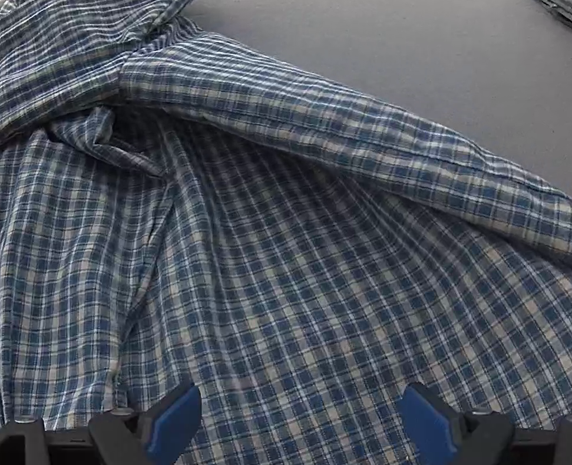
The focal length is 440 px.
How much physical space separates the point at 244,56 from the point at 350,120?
10.0 centimetres

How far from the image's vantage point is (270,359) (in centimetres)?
18.1

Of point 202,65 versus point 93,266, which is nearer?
point 93,266

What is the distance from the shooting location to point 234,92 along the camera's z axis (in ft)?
0.708

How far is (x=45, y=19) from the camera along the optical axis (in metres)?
0.274

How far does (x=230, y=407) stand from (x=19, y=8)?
0.346 meters

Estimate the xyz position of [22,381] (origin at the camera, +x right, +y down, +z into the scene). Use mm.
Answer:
(-113, 59, 154)

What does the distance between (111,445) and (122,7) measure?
0.330m

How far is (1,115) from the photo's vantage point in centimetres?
23.0

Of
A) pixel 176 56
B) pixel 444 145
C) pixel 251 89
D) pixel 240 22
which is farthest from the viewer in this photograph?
pixel 240 22

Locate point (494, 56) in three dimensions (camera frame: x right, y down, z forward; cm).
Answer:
(19.1, -17.0, 35.4)

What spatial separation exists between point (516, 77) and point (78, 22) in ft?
1.188

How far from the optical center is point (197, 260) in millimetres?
196

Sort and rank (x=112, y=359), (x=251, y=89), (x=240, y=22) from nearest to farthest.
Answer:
(x=112, y=359) < (x=251, y=89) < (x=240, y=22)

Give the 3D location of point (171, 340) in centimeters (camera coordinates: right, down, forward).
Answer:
(-4.8, 4.4, 17.6)

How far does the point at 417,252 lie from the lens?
8.13 inches

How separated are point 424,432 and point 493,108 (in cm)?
27.6

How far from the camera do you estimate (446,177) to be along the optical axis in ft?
0.584

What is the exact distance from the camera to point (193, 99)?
22.6 centimetres

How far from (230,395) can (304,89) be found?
14.7cm

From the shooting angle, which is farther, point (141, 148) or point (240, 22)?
point (240, 22)

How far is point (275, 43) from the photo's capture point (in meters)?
0.345

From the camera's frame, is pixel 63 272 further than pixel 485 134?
No
